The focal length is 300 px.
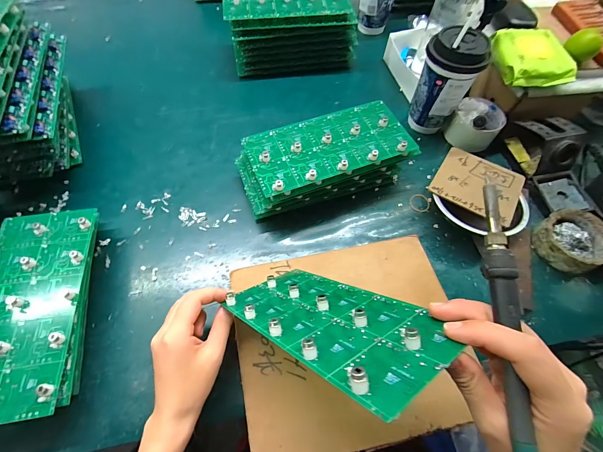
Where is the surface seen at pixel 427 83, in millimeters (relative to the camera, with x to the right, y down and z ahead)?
(200, -227, 469)

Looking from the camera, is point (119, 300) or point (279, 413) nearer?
point (279, 413)

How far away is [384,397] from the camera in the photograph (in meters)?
0.16

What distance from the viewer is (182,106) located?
56.1 centimetres

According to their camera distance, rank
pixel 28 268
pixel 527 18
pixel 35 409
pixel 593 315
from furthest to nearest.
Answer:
1. pixel 527 18
2. pixel 593 315
3. pixel 28 268
4. pixel 35 409

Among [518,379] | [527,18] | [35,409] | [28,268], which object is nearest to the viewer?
[518,379]

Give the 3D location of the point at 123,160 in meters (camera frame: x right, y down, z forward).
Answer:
(-0.294, -0.108, 0.488)

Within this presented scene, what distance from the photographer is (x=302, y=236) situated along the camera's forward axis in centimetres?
43.2

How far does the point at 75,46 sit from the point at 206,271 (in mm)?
604

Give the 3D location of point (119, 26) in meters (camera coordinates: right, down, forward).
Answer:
(-0.424, -0.464, 0.688)

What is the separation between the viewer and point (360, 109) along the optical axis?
457 millimetres

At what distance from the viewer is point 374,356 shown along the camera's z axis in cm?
18.8

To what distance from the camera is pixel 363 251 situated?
399 mm

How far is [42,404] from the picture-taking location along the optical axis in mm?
268

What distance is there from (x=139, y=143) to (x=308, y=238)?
34.3 centimetres

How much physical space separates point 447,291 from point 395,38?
0.53 metres

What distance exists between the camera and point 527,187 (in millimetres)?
474

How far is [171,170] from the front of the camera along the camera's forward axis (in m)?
0.49

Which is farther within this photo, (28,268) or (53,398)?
(28,268)

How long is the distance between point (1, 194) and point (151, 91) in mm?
301

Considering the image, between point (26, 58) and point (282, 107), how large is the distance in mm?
378

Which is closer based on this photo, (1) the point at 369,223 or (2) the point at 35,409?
(2) the point at 35,409

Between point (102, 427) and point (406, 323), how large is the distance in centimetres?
32.5
